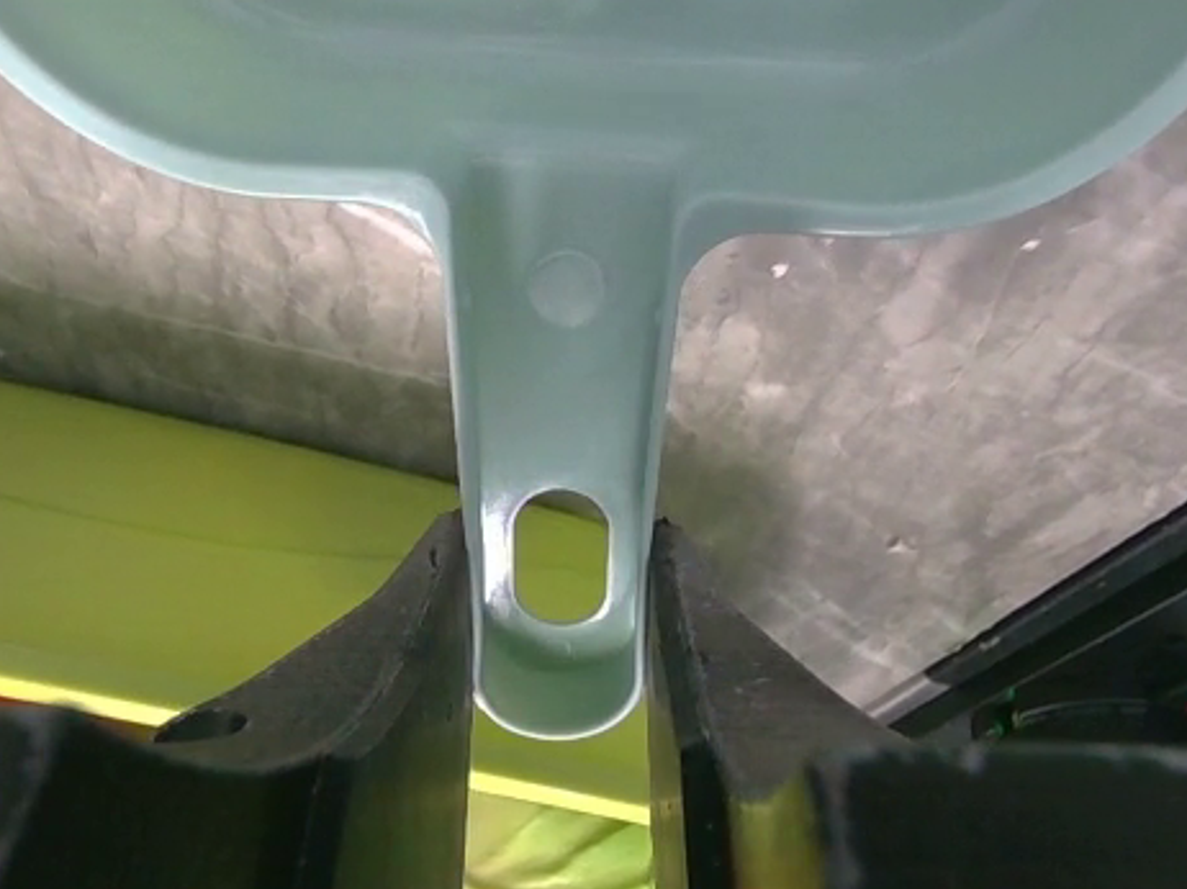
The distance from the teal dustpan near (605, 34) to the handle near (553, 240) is 0.034 m.
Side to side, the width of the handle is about 0.024 m.
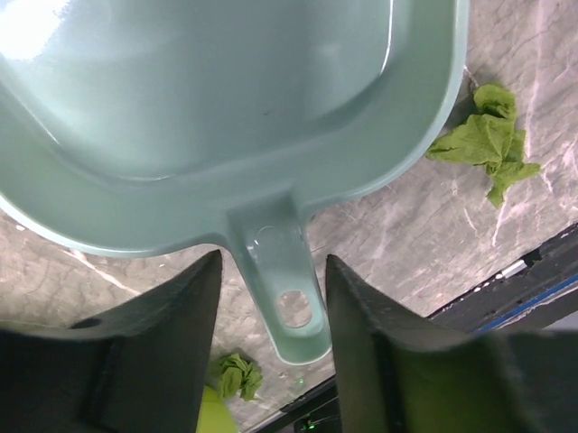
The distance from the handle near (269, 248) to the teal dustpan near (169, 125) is 0.055 m.
